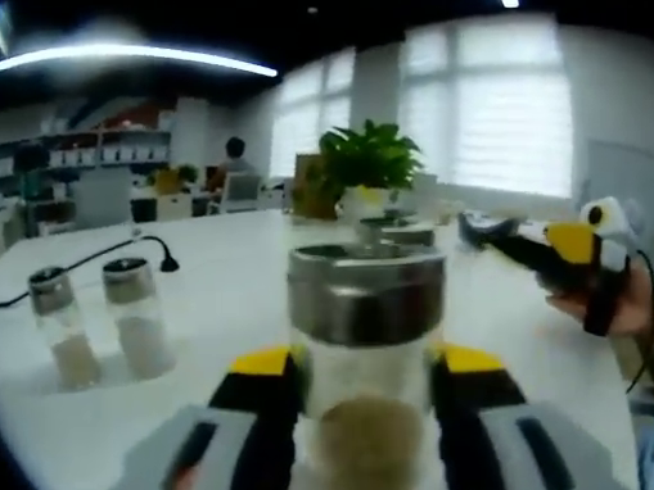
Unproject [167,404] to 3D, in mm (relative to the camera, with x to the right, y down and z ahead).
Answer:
(-121, 116, 145)

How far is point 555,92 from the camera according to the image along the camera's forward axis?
1293 millimetres

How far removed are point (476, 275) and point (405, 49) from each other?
2840 mm

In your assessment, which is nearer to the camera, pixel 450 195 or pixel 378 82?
pixel 450 195

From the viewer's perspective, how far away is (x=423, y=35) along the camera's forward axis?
2026mm

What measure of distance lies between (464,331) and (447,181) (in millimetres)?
2246

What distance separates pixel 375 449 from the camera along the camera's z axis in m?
0.077

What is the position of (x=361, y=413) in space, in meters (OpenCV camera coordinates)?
(0.010, 0.058, 0.078)

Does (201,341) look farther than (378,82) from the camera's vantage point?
No

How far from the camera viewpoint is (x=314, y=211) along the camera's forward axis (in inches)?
40.49

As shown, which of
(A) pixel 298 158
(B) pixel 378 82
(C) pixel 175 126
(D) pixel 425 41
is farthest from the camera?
(C) pixel 175 126

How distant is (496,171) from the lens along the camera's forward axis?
6.016 feet

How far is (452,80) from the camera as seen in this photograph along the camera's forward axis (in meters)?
1.948

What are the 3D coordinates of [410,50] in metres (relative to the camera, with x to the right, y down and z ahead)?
(0.801, -2.044, 2.176)

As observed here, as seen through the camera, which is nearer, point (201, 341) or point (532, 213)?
point (201, 341)

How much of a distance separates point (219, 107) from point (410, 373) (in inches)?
222.81

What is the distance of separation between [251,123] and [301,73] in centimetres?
154.5

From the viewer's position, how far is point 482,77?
5.712 feet

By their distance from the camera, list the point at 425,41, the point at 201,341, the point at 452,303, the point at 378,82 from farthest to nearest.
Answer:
the point at 378,82 > the point at 425,41 > the point at 452,303 > the point at 201,341

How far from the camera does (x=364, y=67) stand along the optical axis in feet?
8.620

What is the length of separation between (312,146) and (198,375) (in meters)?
3.519

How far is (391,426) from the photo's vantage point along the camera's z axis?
77 millimetres

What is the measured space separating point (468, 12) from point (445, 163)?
1683 millimetres
